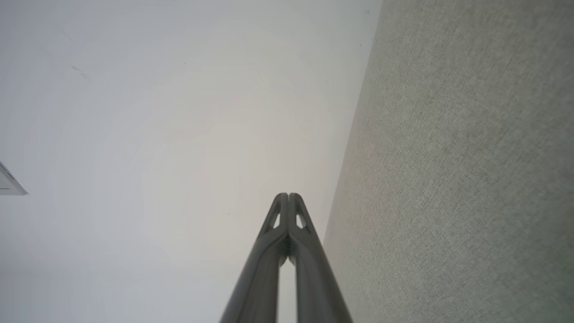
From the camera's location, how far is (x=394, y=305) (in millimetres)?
227

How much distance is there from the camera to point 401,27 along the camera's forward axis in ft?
0.74

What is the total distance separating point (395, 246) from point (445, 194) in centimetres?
9.0

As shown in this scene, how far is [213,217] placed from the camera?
66.4 cm

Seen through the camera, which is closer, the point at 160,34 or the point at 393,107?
the point at 393,107

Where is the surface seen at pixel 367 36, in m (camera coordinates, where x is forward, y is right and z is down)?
(0.489, 0.181, -0.282)

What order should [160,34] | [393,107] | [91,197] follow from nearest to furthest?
[393,107]
[160,34]
[91,197]

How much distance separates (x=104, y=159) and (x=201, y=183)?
0.24 m

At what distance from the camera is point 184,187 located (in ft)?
1.99

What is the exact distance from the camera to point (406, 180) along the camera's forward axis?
20.9cm

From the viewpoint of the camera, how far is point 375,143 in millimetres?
278

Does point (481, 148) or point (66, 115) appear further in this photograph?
point (66, 115)

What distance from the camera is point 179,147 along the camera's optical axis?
0.56 metres

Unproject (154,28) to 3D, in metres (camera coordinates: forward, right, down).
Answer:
(0.444, -0.272, -0.277)

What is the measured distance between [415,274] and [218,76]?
0.50m

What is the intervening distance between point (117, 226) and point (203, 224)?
0.24 m

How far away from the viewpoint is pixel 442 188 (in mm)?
165

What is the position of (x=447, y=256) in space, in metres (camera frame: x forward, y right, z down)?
(0.160, 0.119, 0.070)

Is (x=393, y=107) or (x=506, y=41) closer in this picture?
(x=506, y=41)

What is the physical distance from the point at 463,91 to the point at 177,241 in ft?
2.51

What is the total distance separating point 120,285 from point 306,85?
0.87m

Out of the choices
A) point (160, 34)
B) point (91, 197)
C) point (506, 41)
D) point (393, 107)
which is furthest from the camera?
point (91, 197)

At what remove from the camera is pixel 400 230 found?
219 mm
